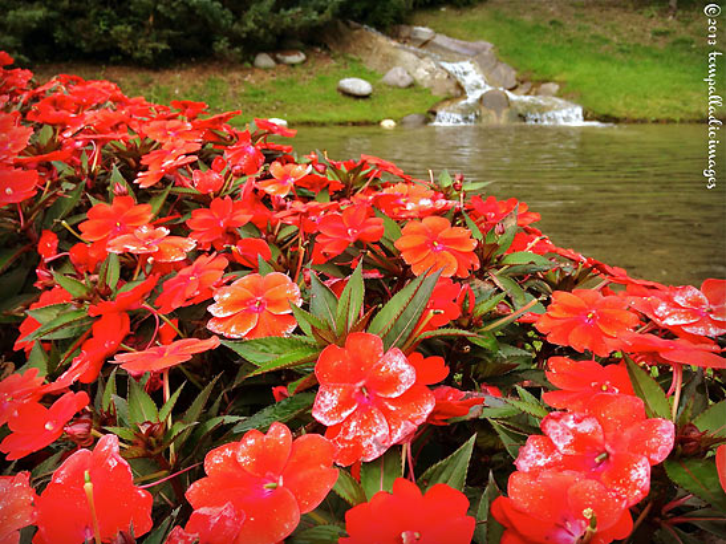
Q1. I need to know: is the red flower at x=603, y=445 over 0.2 m from the camera?
A1. yes

Q2. Tell me the distance from the camera to the point at x=623, y=449.
A2. 0.289 m

Q3. distance the red flower at x=603, y=445 and the point at x=443, y=434
A3. 0.068 m

Q4. From the point at x=591, y=336, how far is the point at x=623, y=449?
A4. 0.051 m

Q5. Along the viewing direction, how far away is the point at x=366, y=227?
A5. 0.323 m

Q6. i need the depth for the point at x=443, y=434
A6. 0.307 m

